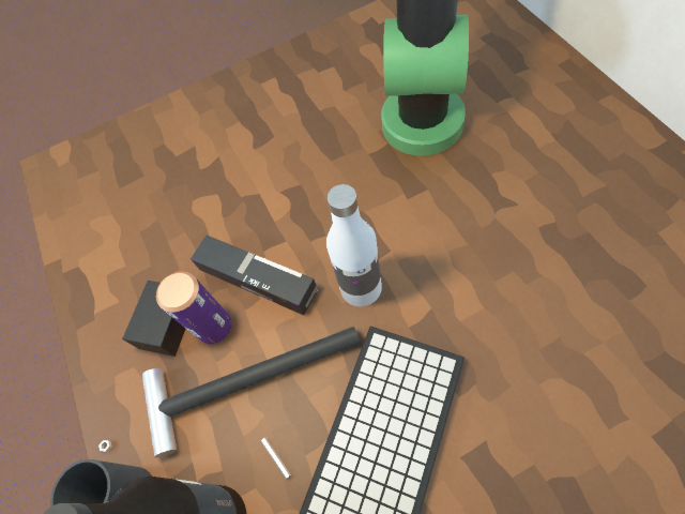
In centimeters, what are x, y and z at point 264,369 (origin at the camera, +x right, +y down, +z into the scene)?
(-10.2, 14.8, 63.7)

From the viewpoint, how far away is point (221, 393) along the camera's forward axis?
0.634m

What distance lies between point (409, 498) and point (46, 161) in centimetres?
83.8

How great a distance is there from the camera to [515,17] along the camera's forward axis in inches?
36.21

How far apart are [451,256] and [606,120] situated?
355mm

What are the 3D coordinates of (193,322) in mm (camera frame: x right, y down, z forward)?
(-187, 83, 610)

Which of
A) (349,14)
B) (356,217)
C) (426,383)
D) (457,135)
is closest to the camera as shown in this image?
(356,217)

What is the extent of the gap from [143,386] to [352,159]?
18.41 inches

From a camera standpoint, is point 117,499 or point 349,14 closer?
point 117,499

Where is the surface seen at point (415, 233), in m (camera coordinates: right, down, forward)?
(0.110, -0.035, 0.732)

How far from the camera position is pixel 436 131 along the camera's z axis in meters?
0.773

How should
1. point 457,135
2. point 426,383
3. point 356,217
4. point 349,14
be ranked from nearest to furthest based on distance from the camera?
point 356,217
point 426,383
point 457,135
point 349,14

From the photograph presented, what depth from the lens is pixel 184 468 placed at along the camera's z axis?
616 millimetres

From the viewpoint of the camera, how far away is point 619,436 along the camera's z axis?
1.885 feet

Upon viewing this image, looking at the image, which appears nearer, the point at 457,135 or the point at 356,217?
the point at 356,217

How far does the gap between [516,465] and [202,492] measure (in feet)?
1.167

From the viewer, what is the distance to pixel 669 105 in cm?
74.6

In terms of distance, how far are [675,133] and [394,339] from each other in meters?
0.556

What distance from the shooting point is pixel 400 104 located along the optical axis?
30.06 inches

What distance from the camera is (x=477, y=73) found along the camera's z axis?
0.866 m

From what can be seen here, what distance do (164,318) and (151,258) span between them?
0.476ft

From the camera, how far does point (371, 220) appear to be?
752 millimetres

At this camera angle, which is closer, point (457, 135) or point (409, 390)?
point (409, 390)
